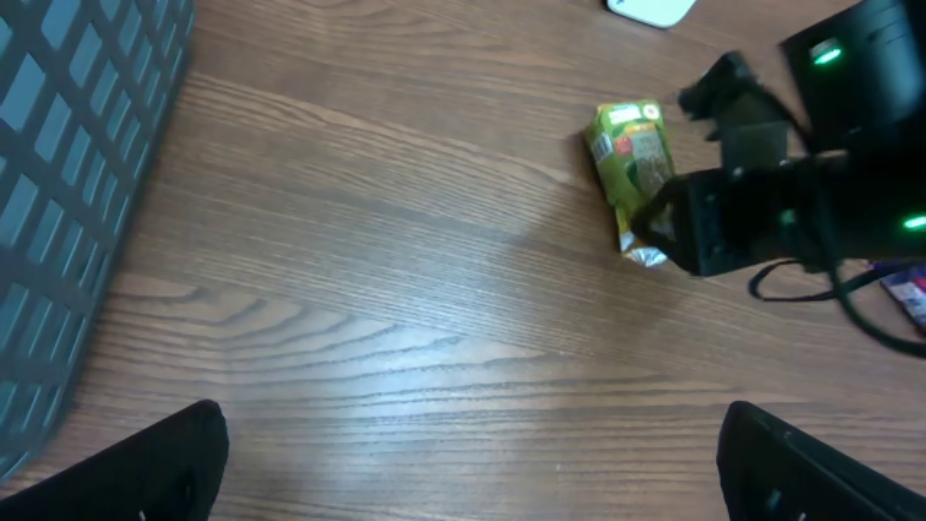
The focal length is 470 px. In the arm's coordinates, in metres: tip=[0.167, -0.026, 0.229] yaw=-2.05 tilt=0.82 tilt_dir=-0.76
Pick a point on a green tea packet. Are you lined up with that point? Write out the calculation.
Green tea packet: pixel (635, 157)
Going straight down, the gripper lands at: (358, 419)
Gap right in the picture ≈ 0.202 m
Gap up in the picture ≈ 0.204 m
Picture right, in the arm's axes = (cos(yaw), sin(yaw)) = (cos(-2.05), sin(-2.05)) = (-0.461, -0.887)
Picture up, in the arm's axes = (-sin(yaw), cos(yaw)) = (0.887, -0.461)
Move = gap right × picture right + gap up × picture up = 0.202 × (-0.461, -0.887) + 0.204 × (0.887, -0.461) = (0.088, -0.273) m
Target = tip + move = (0.167, -0.026) + (0.088, -0.273) = (0.255, -0.299) m
Distance to move = √(0.088² + (-0.273)²) = 0.287 m
Lined up (within 0.02 m)? 0.287 ≥ 0.02, so no
